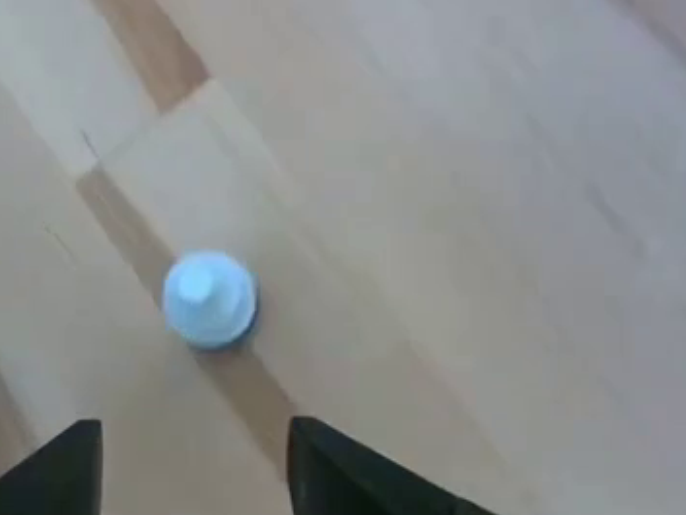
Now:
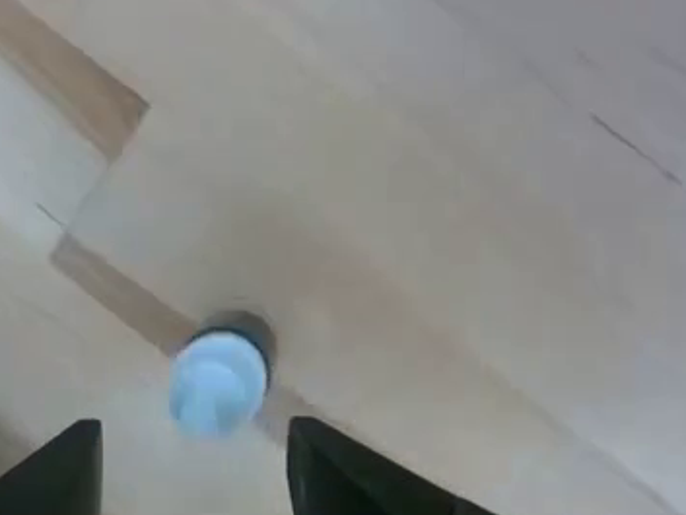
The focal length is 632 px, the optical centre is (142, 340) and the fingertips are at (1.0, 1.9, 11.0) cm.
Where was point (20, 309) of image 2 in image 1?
[30, 224]
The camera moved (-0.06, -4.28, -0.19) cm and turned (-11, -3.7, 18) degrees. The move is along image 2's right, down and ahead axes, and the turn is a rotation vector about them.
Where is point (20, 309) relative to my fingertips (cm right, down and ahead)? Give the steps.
Match in image 1: (30, 224)
Lens distortion: small
With the camera's turn undone = (30, 224) rotated by (11, 3.7, -18) degrees = (16, 133)
Shift in y = 133 - 309 = -176 px
Pixels from centre = 133 - 340 = -207 px
Depth = (focal length × move down - pixels from centre × move ahead) / shift = (632 × (-4.28) - (-207) × (-0.19)) / (-176) = (-2704.96 - 39.33) / (-176) = -2744.29 / (-176) = 15.6 cm
Right of the camera = (x - centre x) × depth / focal length = (20 - 142) × 15.6 / 632 = -3.0 cm
Down from the camera = (y - centre y) × depth / focal length = (309 - 340) × 15.6 / 632 = -0.8 cm
Offset = (right, down, depth) - fingertips = (-3.0, -0.8, 15.6) - (1.0, 1.9, 11.0) = (-4.0, -2.7, 4.6) cm
Between the fingers? no
